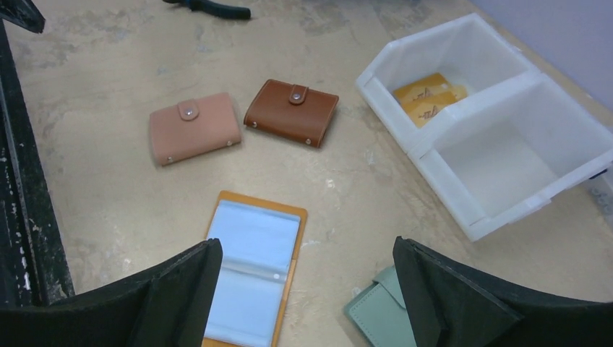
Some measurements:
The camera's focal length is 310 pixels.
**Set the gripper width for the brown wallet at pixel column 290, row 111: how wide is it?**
approximately 4.1 inches

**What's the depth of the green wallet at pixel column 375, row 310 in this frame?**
approximately 11.5 inches

